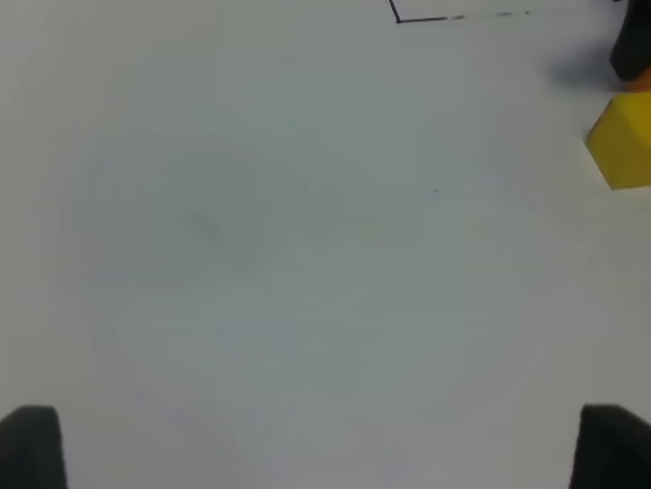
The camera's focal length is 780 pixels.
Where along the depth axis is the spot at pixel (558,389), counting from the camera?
Approximately 38.9 centimeters
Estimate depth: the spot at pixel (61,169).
Approximately 42.8 centimeters
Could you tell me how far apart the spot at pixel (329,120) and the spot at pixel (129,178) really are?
Approximately 12.4 centimeters
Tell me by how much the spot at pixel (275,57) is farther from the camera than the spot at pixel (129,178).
Approximately 6.6 centimeters
